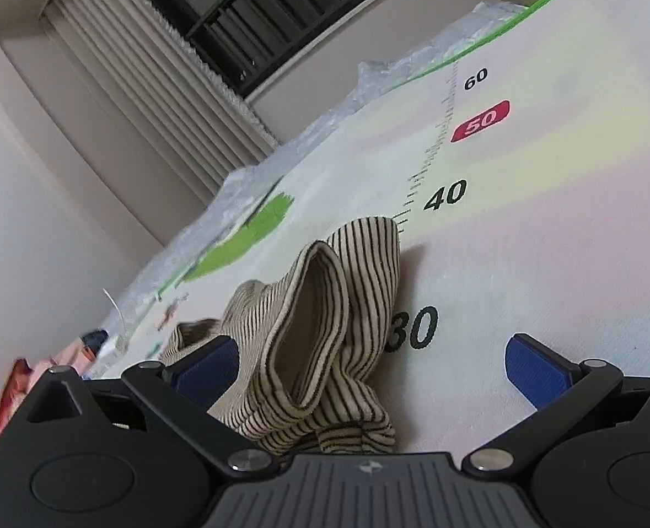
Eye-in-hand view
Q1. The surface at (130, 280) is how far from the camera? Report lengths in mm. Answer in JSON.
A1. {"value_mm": 1907}

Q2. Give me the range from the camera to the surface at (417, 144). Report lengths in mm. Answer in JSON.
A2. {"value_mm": 361}

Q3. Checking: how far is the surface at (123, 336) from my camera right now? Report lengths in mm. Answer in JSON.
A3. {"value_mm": 765}

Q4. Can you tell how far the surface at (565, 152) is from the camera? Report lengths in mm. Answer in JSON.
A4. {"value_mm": 185}

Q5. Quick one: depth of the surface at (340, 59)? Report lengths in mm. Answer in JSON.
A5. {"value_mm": 1868}

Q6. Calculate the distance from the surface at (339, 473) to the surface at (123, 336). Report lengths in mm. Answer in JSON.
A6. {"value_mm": 830}

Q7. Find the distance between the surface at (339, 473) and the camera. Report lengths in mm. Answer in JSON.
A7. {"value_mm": 56}

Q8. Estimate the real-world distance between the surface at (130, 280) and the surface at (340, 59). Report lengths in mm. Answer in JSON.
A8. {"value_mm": 1513}

